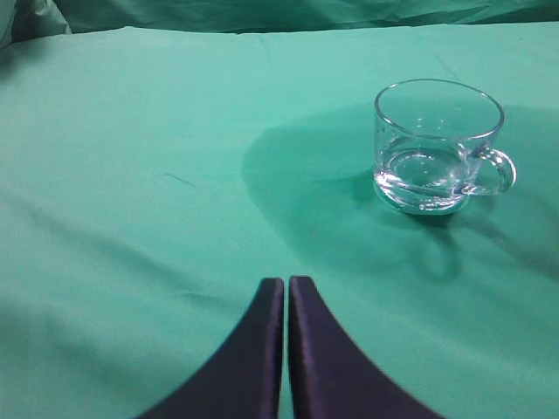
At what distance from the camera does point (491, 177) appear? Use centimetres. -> Around 31.9 centimetres.
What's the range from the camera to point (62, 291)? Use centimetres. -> 28.4 centimetres.
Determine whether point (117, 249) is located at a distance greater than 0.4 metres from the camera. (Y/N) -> N
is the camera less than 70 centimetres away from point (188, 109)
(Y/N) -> Y
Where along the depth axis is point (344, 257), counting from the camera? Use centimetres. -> Somewhere near 29.9 centimetres.
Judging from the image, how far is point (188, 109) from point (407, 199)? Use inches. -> I'd say 10.2 inches.
